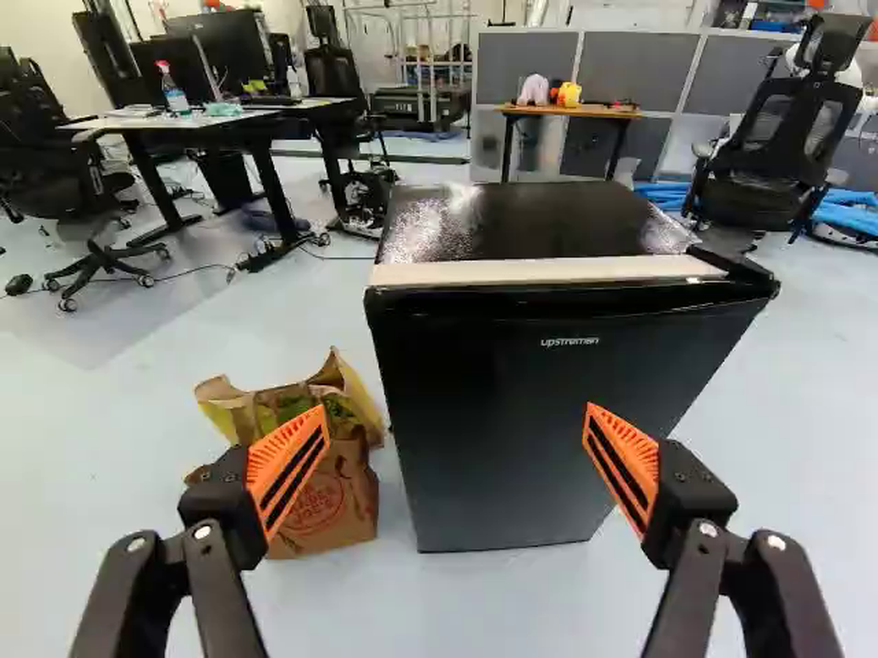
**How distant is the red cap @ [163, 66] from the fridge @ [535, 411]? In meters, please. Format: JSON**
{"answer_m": 2.447}

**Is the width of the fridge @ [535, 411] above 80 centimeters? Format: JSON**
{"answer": false}

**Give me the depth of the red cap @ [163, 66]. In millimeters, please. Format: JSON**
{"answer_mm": 1579}

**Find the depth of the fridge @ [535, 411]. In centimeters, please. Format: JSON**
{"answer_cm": 46.9}

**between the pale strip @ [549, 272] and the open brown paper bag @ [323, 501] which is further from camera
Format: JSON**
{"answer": "open brown paper bag"}

